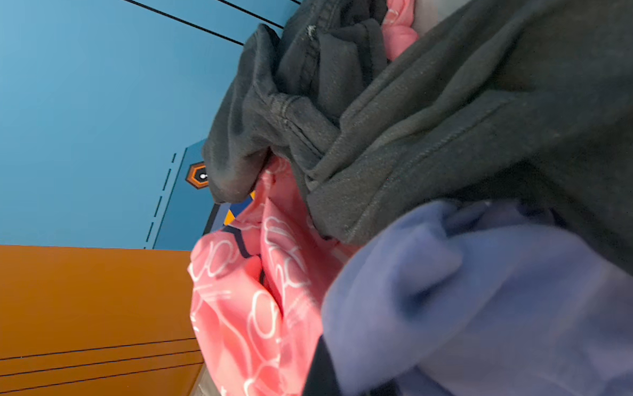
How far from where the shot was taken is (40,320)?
0.581 metres

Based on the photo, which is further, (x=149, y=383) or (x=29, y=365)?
(x=149, y=383)

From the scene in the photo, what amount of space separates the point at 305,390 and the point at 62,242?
550mm

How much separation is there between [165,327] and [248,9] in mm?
531

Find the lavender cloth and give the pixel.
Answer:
[541,335]

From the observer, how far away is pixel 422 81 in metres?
0.181

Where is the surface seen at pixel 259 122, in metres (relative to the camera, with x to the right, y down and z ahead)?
(-0.043, -0.057, 0.282)

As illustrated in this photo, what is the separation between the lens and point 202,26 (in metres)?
0.417

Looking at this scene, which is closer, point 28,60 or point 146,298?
point 28,60

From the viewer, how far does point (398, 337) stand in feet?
0.275

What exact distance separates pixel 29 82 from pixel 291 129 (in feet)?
1.056

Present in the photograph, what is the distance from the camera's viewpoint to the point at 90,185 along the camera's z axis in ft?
1.594

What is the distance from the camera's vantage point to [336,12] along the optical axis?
29.6 cm

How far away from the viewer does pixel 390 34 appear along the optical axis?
32.1cm

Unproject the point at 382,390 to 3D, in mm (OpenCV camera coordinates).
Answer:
(14, 35, 77)

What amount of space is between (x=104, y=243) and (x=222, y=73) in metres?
0.281

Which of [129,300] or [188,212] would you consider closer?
[188,212]

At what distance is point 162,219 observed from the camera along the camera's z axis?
555 millimetres
